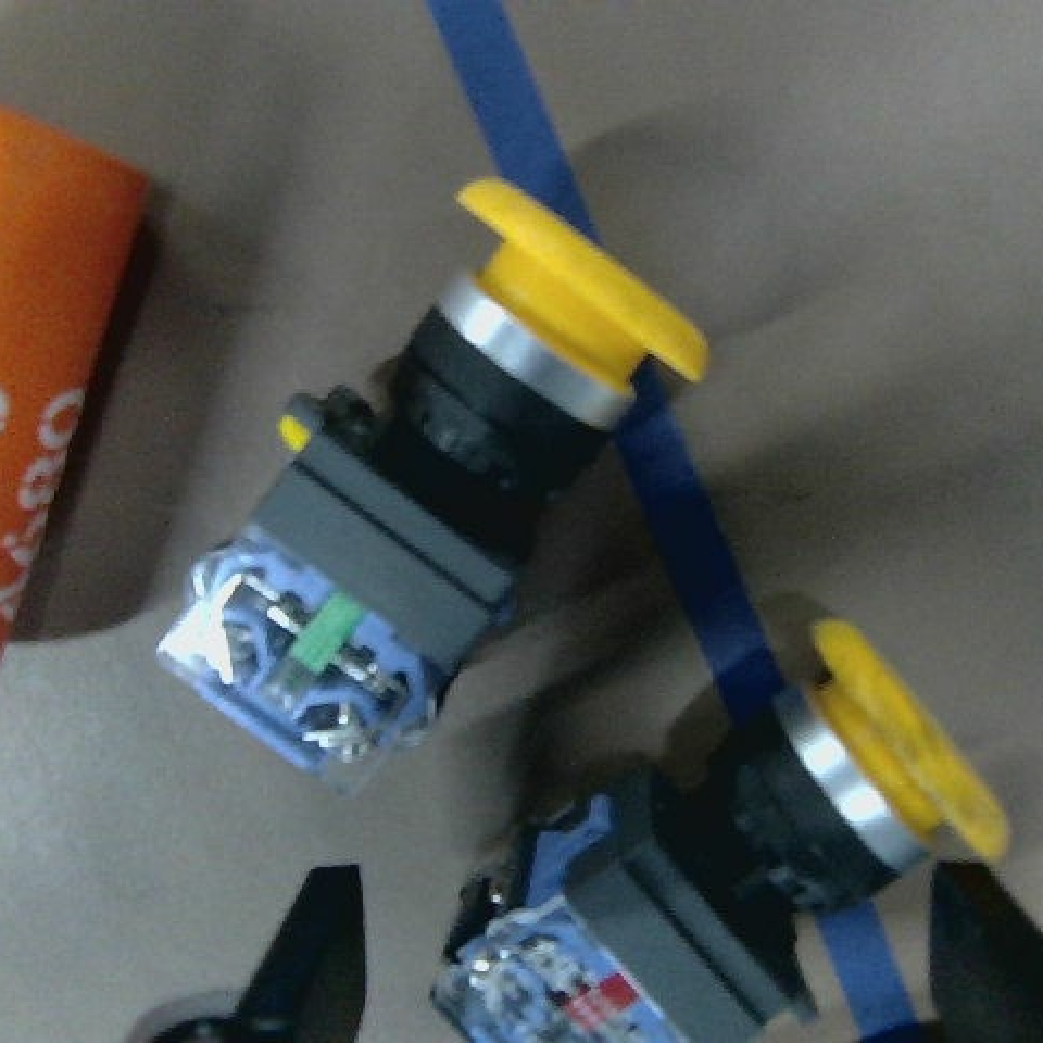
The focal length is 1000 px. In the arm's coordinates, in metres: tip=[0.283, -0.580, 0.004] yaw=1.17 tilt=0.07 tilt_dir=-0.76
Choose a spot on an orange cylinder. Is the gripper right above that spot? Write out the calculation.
Orange cylinder: at (9, 218)
Where the gripper would land: (654, 886)
Error right in the picture ≈ -0.075 m
Error up in the picture ≈ 0.100 m
Picture right, in the arm's axes = (cos(yaw), sin(yaw)) = (cos(1.17), sin(1.17)) = (0.390, 0.921)
Picture up, in the arm's axes = (-sin(yaw), cos(yaw)) = (-0.921, 0.390)
Move = error right · picture right + error up · picture up = -0.075 · (0.390, 0.921) + 0.100 · (-0.921, 0.390) = (-0.121, -0.030) m
New position = tip + move = (0.283, -0.580) + (-0.121, -0.030) = (0.162, -0.610) m
Distance to move = √((-0.121)² + (-0.030)²) = 0.125 m
Lined up (within 0.02 m)? 0.125 ≥ 0.02, so no
